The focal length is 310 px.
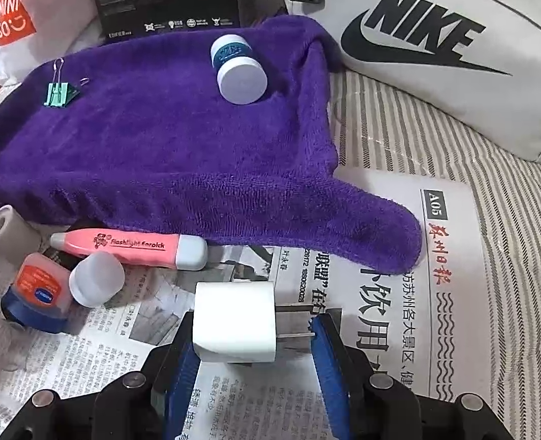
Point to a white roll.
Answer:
(3,226)

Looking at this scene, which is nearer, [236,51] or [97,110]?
[236,51]

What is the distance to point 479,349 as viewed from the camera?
11.7 cm

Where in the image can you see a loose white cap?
(97, 278)

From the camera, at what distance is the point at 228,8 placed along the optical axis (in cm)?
32.4

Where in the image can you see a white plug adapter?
[235,325]

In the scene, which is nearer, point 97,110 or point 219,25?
point 97,110

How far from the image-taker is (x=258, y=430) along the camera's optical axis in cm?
10.4

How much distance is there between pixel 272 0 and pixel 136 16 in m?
0.194

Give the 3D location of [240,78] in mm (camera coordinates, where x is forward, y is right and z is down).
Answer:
(210, -21, -103)

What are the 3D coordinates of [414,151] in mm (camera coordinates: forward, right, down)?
(204, 103, -50)

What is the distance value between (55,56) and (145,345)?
449 millimetres

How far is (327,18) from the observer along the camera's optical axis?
0.238 m

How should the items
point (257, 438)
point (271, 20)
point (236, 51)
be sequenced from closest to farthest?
1. point (257, 438)
2. point (236, 51)
3. point (271, 20)

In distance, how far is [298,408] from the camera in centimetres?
11.0

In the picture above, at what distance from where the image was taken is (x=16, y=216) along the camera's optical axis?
0.143m

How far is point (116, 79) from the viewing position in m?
0.278

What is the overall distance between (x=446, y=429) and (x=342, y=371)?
1.34 inches

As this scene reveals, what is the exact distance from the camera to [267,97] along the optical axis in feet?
0.760

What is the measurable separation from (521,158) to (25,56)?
0.616 m
